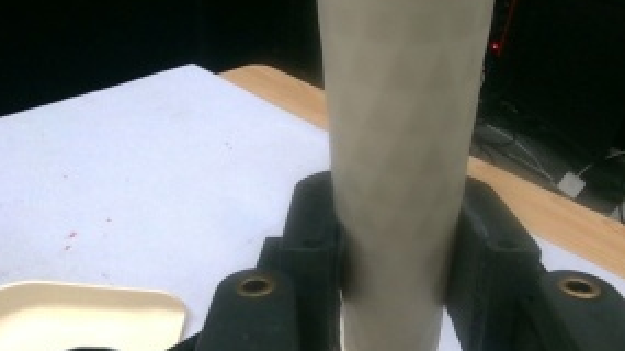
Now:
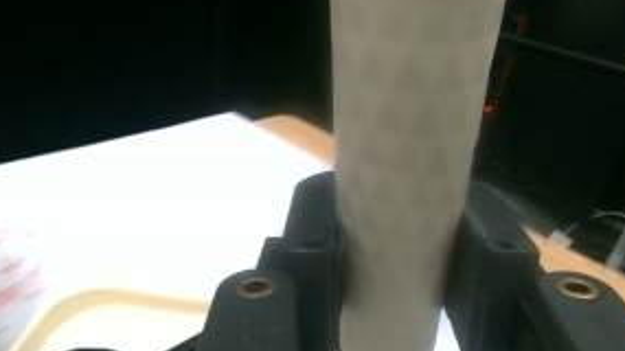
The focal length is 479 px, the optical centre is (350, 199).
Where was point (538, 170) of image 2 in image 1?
[549, 109]
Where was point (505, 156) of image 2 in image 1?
[514, 96]
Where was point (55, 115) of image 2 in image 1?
[24, 77]
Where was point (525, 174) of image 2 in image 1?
[535, 114]
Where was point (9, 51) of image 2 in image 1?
out of view
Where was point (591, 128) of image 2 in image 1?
[606, 60]
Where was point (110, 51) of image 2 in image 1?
[76, 3]
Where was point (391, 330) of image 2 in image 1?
moved
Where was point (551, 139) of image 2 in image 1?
[563, 75]
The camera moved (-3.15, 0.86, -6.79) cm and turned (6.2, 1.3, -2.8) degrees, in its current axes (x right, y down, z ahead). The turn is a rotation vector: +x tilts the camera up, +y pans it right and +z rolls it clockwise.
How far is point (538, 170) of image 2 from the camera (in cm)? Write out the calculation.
Same point in image 1: (549, 109)
Lens distortion: small
With the camera's turn undone = (549, 109) rotated by (-6.2, -1.3, 2.8) degrees = (537, 172)
Parallax in y = 172 - 170 = 2 px, too small to triangulate
Depth by eye ≈ 181.9 cm
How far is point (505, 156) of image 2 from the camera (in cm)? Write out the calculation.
Same point in image 1: (514, 96)
Lens distortion: small
With the camera's turn undone = (514, 96) rotated by (-6.2, -1.3, 2.8) degrees = (503, 157)
Parallax in x = 503 - 505 = -2 px, too small to triangulate
Depth by eye ≈ 194.9 cm
